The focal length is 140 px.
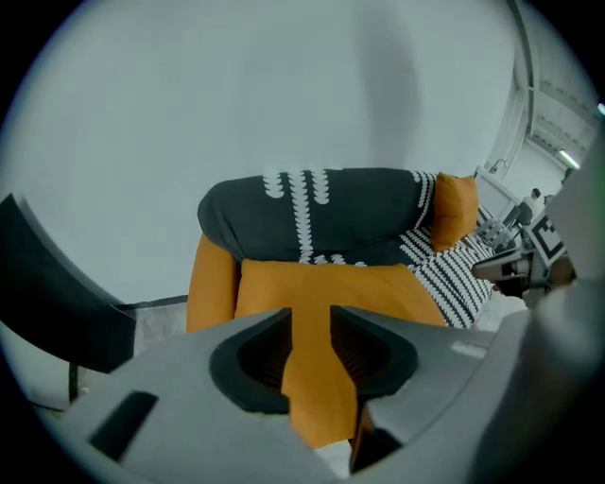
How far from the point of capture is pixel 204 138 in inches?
9.99

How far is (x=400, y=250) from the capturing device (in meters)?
0.564

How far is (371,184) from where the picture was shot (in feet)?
1.451

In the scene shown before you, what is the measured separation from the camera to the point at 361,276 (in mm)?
312

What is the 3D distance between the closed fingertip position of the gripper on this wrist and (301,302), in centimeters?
16.0

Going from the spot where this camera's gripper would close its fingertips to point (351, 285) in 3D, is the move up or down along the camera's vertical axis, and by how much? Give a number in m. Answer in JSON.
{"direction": "down", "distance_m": 0.041}

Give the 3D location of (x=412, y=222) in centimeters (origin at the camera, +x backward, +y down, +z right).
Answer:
(-62.2, -9.4, 54.0)

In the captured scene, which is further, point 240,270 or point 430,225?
point 430,225

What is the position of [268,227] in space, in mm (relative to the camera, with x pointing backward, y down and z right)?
(-390, -39, -102)

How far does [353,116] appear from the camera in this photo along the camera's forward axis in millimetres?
324

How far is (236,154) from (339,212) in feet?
1.115

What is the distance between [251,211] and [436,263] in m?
0.739

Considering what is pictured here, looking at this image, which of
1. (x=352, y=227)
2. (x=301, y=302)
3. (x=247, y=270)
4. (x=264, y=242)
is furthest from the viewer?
(x=352, y=227)

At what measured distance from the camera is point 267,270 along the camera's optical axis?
1.027 feet

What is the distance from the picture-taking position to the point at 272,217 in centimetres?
38.3

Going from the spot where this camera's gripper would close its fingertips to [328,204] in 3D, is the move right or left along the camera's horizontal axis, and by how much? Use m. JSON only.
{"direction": "right", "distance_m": 0.061}

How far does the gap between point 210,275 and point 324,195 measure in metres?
0.365

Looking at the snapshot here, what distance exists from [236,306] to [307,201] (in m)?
0.316

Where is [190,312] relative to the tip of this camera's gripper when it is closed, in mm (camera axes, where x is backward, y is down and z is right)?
(-119, 94, -245)

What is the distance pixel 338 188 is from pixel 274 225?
0.220 metres

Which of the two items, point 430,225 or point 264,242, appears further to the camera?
point 430,225

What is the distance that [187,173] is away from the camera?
11.43 inches

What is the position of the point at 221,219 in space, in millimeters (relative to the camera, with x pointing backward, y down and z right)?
(-341, -56, -220)

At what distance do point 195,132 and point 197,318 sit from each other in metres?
0.406

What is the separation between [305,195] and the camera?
15.25 inches

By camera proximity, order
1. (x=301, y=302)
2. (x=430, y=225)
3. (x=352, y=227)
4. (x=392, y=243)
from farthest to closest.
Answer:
1. (x=430, y=225)
2. (x=392, y=243)
3. (x=352, y=227)
4. (x=301, y=302)

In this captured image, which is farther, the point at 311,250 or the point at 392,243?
the point at 392,243
